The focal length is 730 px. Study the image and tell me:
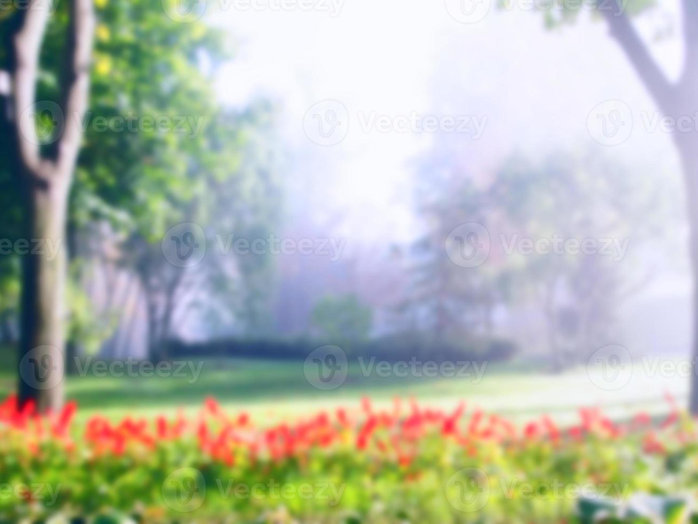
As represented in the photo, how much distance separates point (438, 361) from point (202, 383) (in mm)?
6878

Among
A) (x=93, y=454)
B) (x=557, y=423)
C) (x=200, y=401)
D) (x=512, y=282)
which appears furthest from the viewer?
(x=512, y=282)

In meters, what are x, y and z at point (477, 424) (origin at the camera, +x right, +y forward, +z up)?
(0.70, 3.96, -0.88)

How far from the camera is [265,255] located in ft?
73.3

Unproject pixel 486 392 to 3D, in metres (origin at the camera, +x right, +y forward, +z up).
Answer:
(2.61, 13.89, -2.48)

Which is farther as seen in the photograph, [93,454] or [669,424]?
[669,424]

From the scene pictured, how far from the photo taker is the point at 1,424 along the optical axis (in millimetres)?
4233

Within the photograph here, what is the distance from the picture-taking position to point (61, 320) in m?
6.43

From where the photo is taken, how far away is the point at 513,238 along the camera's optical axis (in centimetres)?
1906

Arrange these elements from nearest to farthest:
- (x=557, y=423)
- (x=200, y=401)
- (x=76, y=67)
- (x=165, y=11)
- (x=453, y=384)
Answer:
(x=76, y=67)
(x=557, y=423)
(x=165, y=11)
(x=200, y=401)
(x=453, y=384)

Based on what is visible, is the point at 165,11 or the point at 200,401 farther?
the point at 200,401

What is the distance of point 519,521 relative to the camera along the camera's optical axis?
9.95 feet

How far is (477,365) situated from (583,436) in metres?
15.6

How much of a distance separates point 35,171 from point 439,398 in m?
8.67

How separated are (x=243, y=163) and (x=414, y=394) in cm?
967

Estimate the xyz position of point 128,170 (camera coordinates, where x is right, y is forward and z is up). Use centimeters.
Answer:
(-370, 1242, 154)

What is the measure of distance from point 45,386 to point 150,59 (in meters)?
7.06

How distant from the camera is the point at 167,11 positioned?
9.95m

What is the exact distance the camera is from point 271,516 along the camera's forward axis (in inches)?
113

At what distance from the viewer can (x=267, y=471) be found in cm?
344

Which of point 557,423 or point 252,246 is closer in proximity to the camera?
point 557,423

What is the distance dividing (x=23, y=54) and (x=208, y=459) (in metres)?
4.41

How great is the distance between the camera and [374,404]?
11.8 m
